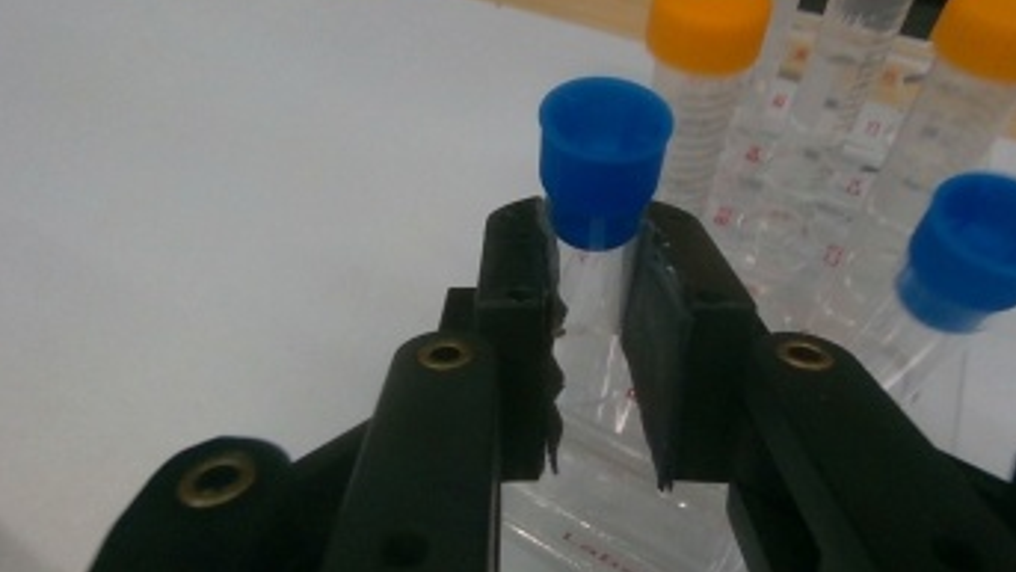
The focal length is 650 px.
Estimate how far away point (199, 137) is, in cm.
27.6
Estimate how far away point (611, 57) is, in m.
0.31
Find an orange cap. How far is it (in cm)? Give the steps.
Position in the image: (715, 1)
Opposite edges: (651, 3), (763, 31)
Span in the image = √((763 − 651)² + (31 − 3)²) = 115 px
Actual span ≈ 2.0 cm
Distance from the camera = focal length × actual span ÷ span in the image = 650 × 2.0 ÷ 115 = 11.3 cm
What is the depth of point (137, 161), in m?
0.27
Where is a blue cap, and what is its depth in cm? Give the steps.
Position in the image: (605, 117)
Opposite edges: (605, 78), (605, 247)
Span in the image = 247 − 78 = 169 px
Actual span ≈ 1.9 cm
Distance from the camera = focal length × actual span ÷ span in the image = 650 × 1.9 ÷ 169 = 7.3 cm
